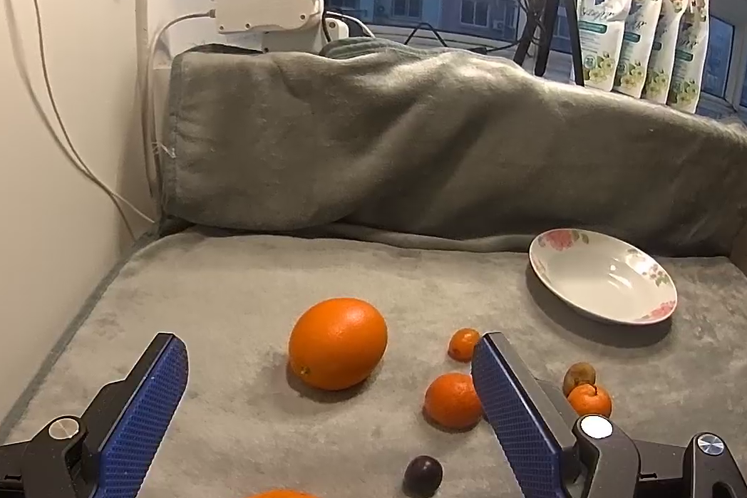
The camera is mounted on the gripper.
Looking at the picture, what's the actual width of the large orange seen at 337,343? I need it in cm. 6.8
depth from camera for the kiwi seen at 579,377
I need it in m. 0.279
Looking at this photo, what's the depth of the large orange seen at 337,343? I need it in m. 0.284
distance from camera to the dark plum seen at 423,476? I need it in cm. 21.8
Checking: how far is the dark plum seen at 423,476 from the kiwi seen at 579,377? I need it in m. 0.152
